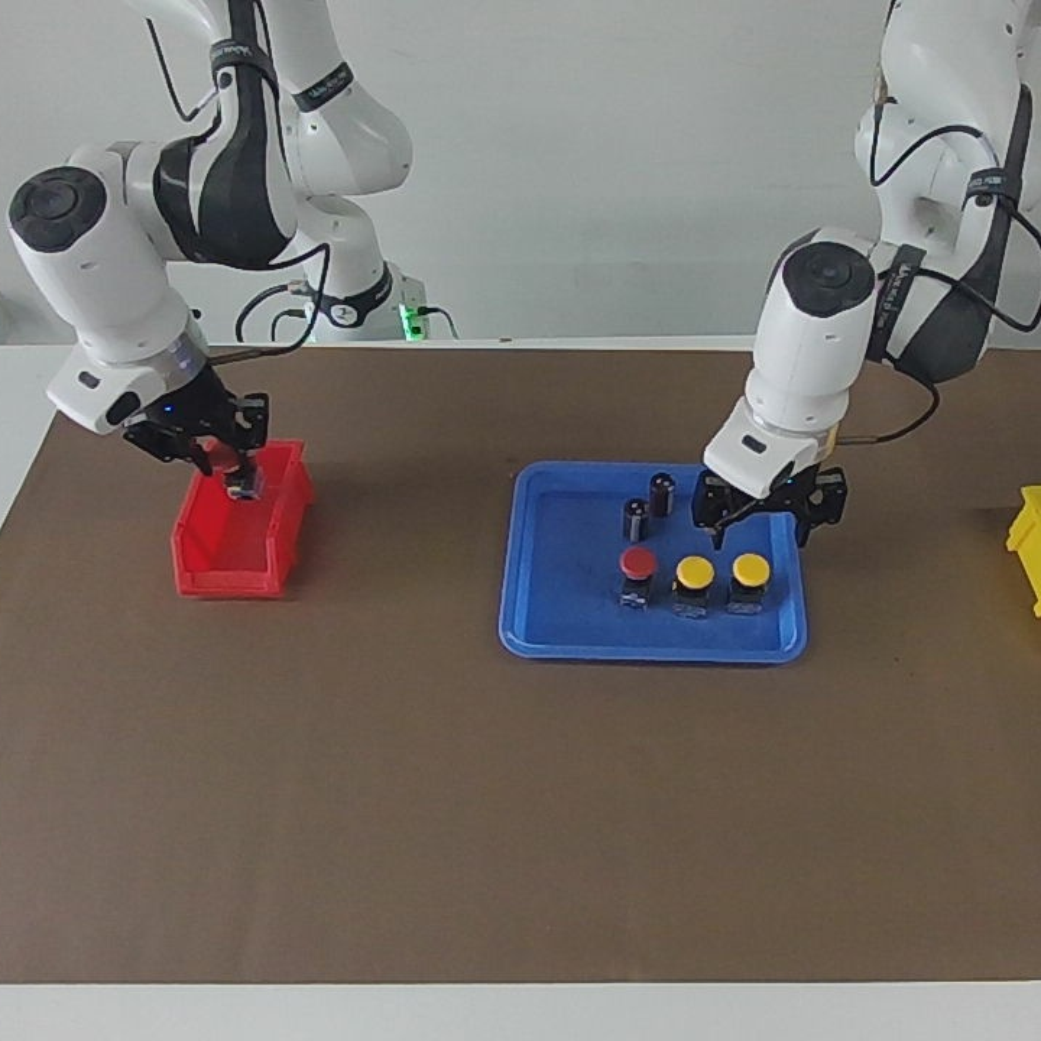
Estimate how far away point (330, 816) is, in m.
0.862
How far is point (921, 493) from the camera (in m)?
1.104
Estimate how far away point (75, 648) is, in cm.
96.3
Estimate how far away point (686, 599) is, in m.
0.983
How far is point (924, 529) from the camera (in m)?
1.072
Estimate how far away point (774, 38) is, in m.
1.520
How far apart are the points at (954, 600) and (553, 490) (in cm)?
49.0
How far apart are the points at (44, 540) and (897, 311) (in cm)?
97.7
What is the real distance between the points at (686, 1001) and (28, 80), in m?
1.769
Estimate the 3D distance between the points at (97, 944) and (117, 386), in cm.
49.6
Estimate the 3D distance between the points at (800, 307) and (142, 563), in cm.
80.8
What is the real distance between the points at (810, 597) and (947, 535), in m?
0.202
